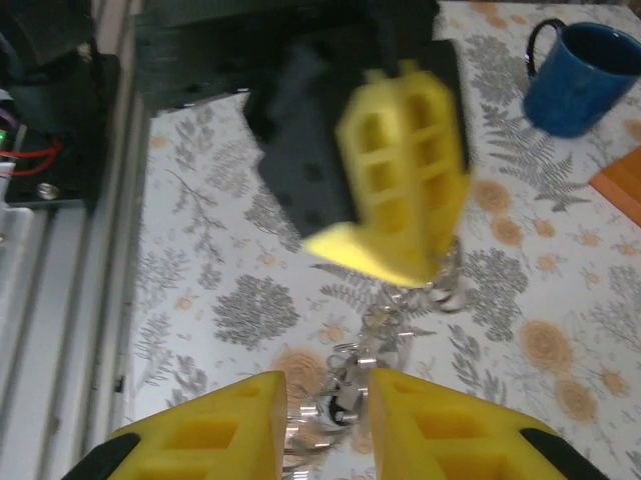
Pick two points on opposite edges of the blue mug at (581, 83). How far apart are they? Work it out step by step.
Real size ≈ 11.4 cm
Edge pixels: (575, 136), (588, 23)
Size in the image = √((588 − 575)² + (136 − 23)²) = 114 px
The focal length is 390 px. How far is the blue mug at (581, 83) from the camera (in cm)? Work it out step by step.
Depth = focal length × real size / size in the image = 390 × 11.4 / 114 = 39.0 cm
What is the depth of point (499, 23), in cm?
55.2
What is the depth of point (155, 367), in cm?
26.7
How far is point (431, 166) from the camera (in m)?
0.114
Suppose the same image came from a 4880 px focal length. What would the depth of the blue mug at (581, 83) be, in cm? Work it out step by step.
Depth = focal length × real size / size in the image = 4880 × 11.4 / 114 = 488.0 cm
